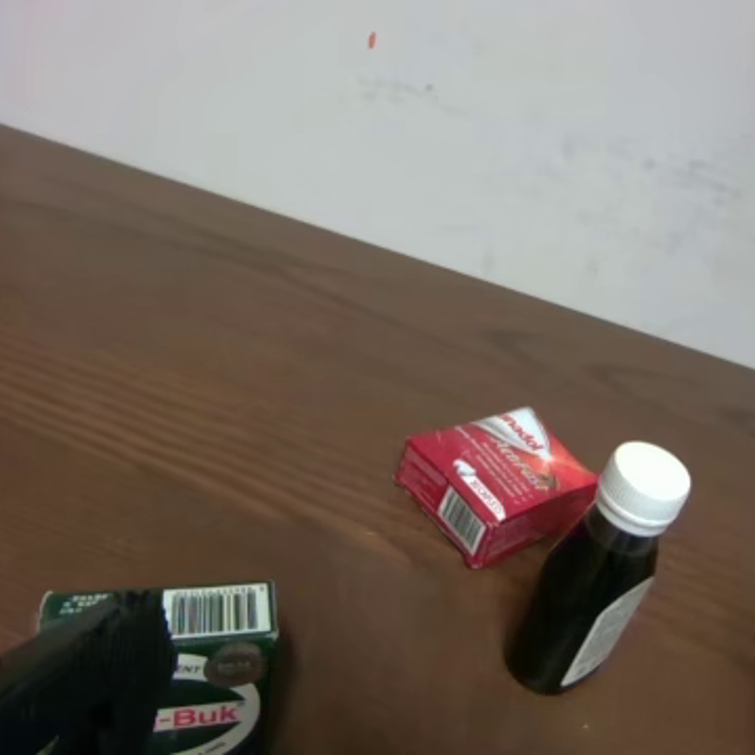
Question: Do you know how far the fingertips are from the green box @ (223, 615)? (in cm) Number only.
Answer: 14.0

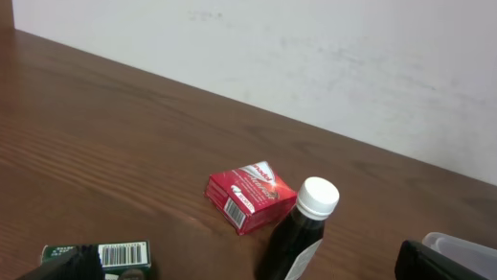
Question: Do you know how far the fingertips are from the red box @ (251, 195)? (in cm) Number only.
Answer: 24.0

